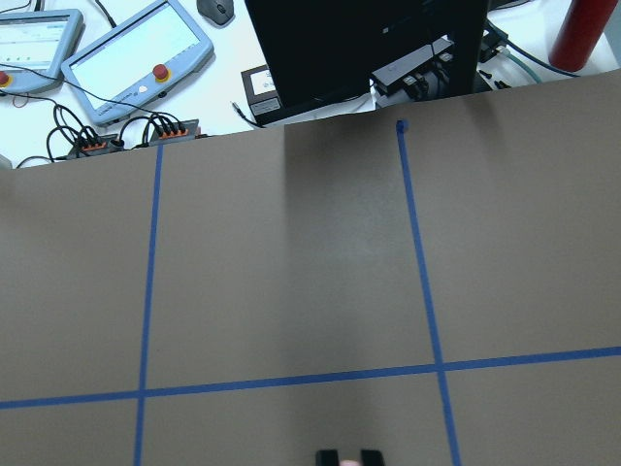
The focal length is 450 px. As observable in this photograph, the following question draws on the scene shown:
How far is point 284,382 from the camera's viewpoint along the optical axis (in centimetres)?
58.8

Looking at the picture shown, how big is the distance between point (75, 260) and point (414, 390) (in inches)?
21.61

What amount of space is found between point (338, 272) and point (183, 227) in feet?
0.837

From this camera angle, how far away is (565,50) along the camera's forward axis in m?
0.766

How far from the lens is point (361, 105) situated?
33.31 inches

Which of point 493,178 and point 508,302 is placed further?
point 493,178

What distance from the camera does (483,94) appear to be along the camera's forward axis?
69.5 cm

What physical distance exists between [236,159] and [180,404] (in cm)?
37.6

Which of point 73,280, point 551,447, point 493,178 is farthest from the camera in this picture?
point 73,280

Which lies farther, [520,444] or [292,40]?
[292,40]

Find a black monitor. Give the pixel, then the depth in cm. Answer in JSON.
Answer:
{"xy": [365, 44], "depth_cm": 65.4}

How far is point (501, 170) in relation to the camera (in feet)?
2.115

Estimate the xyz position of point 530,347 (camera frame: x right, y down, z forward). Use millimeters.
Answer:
(269, 142, 552)

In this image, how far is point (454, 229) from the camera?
0.624 m

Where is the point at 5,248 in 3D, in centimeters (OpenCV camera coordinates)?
(-51.1, 2.8, 74.7)

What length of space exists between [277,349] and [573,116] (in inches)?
21.41

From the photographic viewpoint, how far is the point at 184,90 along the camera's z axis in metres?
0.931

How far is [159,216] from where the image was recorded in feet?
2.351

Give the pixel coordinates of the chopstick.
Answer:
[347, 462]
